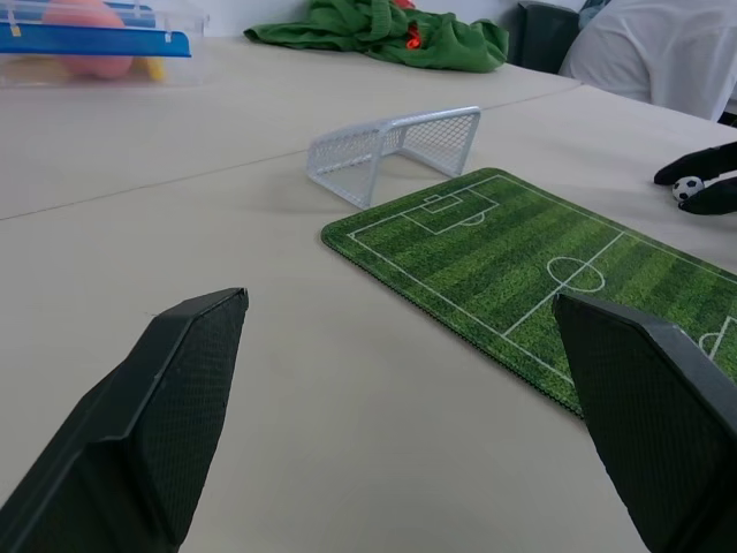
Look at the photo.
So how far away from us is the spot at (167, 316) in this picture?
Maybe 7.7 centimeters.
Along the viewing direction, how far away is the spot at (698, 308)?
25.3 centimeters from the camera.
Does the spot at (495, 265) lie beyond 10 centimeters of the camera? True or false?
True
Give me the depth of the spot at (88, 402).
I'd estimate 6.1 centimeters.
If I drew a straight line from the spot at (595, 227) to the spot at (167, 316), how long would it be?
Around 31.6 centimeters.
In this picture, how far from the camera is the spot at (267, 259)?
It's 24.1 centimeters away.
